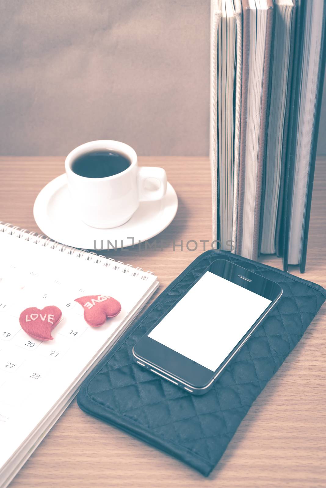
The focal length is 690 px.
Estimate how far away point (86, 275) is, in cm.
57.4
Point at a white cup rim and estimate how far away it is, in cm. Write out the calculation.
Pixel: (100, 147)
Opposite edges: (65, 159), (135, 153)
Size in pixels = √((135 − 65)² + (159 − 153)²) = 70 px
Physical size ≈ 6.3 cm
Depth = focal length × physical size ÷ size in pixels = 690 × 6.3 ÷ 70 = 62.1 cm
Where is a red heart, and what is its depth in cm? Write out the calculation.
Pixel: (98, 308)
Opposite edges: (75, 301), (120, 308)
Size in pixels = √((120 − 75)² + (308 − 301)²) = 46 px
Physical size ≈ 3.6 cm
Depth = focal length × physical size ÷ size in pixels = 690 × 3.6 ÷ 46 = 54.0 cm
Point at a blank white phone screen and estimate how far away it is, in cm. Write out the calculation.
Pixel: (210, 320)
Opposite edges: (166, 345), (256, 294)
Size in pixels = √((256 − 166)² + (345 − 294)²) = 103 px
Physical size ≈ 8.0 cm
Depth = focal length × physical size ÷ size in pixels = 690 × 8.0 ÷ 103 = 53.6 cm
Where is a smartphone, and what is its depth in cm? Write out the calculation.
Pixel: (207, 326)
Opposite edges: (157, 374), (261, 276)
Size in pixels = √((261 − 157)² + (374 − 276)²) = 143 px
Physical size ≈ 10.9 cm
Depth = focal length × physical size ÷ size in pixels = 690 × 10.9 ÷ 143 = 52.6 cm
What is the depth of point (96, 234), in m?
0.615
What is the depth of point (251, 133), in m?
0.533
